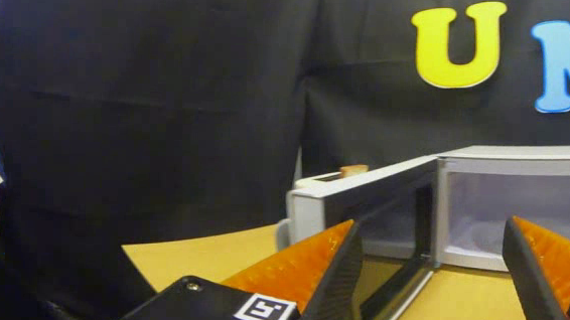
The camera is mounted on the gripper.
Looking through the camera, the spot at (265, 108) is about 47 inches away.
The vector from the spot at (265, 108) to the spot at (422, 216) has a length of 33 inches.
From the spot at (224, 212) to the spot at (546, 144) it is 41 inches.
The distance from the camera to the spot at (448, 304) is 16 inches.
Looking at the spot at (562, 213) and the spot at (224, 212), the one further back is the spot at (224, 212).
